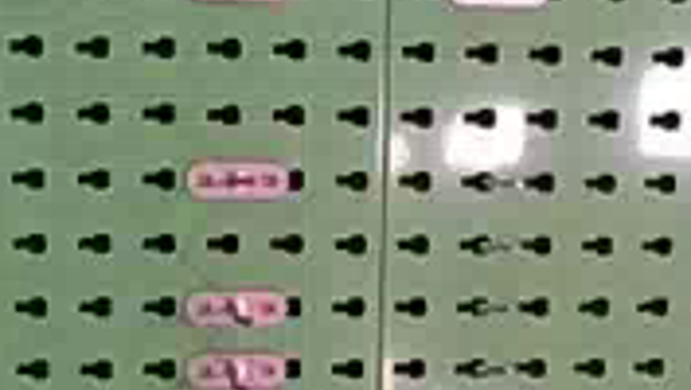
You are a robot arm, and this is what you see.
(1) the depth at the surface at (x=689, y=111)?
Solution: 73.2 cm.
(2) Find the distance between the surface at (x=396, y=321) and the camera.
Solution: 70.4 cm.
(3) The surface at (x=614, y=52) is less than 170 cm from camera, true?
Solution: Yes.
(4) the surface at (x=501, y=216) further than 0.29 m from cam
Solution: Yes.
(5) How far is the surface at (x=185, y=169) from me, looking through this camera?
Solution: 67.1 cm.
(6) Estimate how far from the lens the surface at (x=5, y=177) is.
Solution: 64.9 cm.
